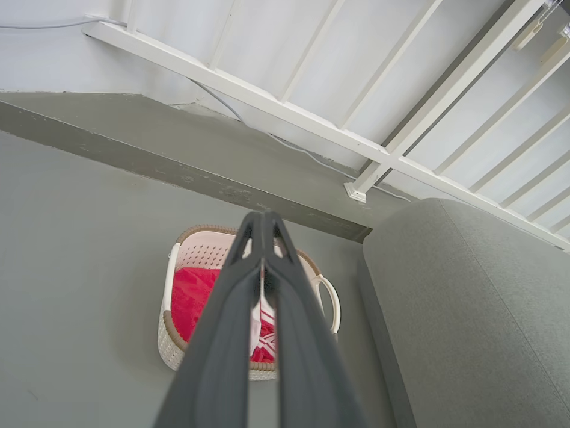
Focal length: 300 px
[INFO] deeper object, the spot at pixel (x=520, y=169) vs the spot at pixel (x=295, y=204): spot at pixel (x=520, y=169)
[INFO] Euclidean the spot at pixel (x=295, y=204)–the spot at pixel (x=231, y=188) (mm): 186
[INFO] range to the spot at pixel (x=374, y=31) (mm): 887
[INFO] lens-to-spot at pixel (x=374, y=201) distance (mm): 1075
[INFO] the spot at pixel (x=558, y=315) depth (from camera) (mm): 492
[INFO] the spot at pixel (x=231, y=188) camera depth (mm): 744
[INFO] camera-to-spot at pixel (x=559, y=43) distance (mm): 809
